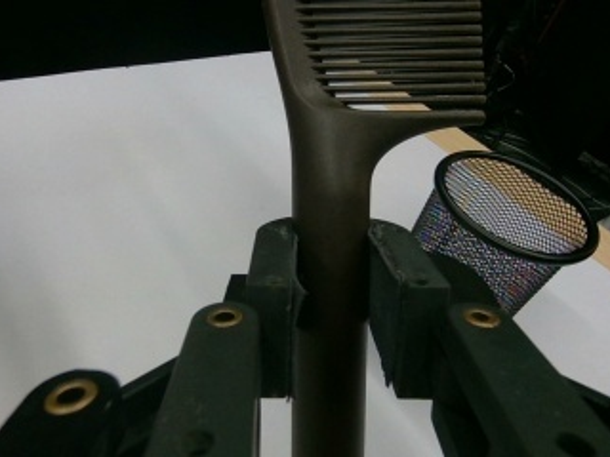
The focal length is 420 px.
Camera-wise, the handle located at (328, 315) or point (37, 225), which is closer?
the handle located at (328, 315)

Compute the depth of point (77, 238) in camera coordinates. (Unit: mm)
273 mm

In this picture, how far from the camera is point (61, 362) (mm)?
215 mm

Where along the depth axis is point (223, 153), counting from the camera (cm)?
37.0 cm

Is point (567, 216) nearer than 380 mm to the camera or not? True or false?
true

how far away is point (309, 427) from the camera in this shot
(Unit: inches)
3.4 in

